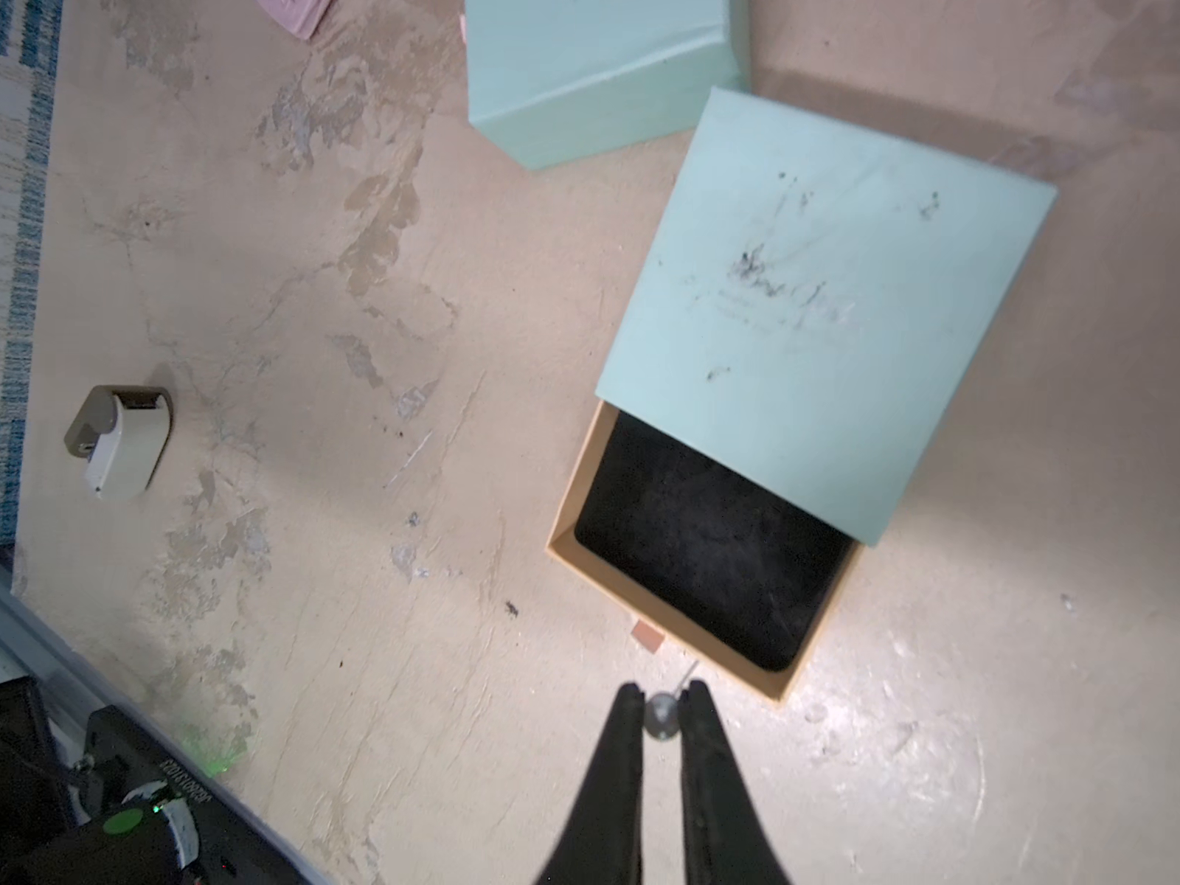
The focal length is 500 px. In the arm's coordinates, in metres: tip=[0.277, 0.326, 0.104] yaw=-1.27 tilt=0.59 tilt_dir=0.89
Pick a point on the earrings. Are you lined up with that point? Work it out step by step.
Earrings: pixel (662, 718)
Where the gripper would land: (739, 613)
Error right in the picture ≈ 0.001 m
Error up in the picture ≈ 0.004 m
Picture right, in the arm's axes = (cos(yaw), sin(yaw)) = (cos(-1.27), sin(-1.27)) = (0.296, -0.955)
Picture up, in the arm's axes = (-sin(yaw), cos(yaw)) = (0.955, 0.296)
Move = error right × picture right + error up × picture up = 0.001 × (0.296, -0.955) + 0.004 × (0.955, 0.296) = (0.004, 0.000) m
New position = tip + move = (0.277, 0.326) + (0.004, 0.000) = (0.281, 0.326) m
Distance to move = √(0.004² + 0.000²) = 0.004 m
Lined up (within 0.02 m)? 0.004 < 0.02, so yes
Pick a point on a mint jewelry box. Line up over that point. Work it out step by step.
Mint jewelry box: pixel (819, 305)
Where the gripper would land: (739, 613)
Error right in the picture ≈ 0.025 m
Error up in the picture ≈ 0.085 m
Picture right, in the arm's axes = (cos(yaw), sin(yaw)) = (cos(-1.27), sin(-1.27)) = (0.296, -0.955)
Picture up, in the arm's axes = (-sin(yaw), cos(yaw)) = (0.955, 0.296)
Move = error right × picture right + error up × picture up = 0.025 × (0.296, -0.955) + 0.085 × (0.955, 0.296) = (0.089, 0.001) m
New position = tip + move = (0.277, 0.326) + (0.089, 0.001) = (0.366, 0.327) m
Distance to move = √(0.089² + 0.001²) = 0.089 m
Lined up already (within 0.02 m)? 0.089 ≥ 0.02, so no
